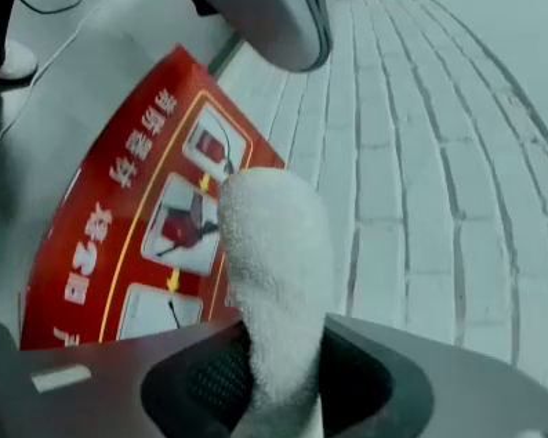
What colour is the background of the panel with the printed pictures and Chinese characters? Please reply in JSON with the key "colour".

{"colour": "red"}

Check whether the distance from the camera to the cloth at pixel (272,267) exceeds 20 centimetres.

No

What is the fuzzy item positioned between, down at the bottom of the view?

It is between the two dark jaws of the gripper.

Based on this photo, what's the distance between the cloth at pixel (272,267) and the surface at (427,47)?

Estimated: 59.1 centimetres.

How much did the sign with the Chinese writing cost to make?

I can't tell what the sign cost from the photo.

